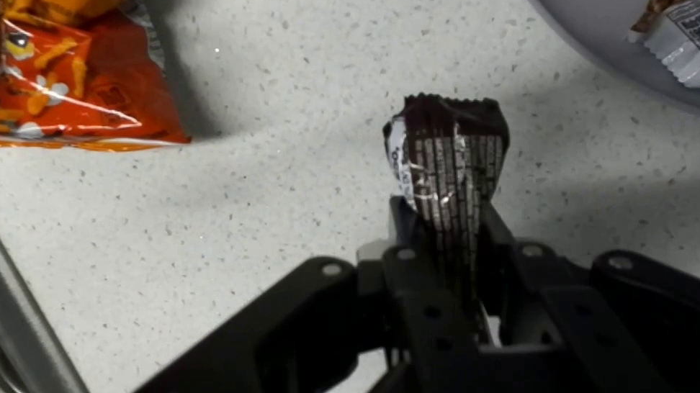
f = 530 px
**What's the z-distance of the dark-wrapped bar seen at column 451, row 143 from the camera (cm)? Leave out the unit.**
15

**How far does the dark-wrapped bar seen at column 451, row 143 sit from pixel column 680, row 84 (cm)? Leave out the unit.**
10

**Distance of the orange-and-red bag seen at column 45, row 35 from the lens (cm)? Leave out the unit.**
19

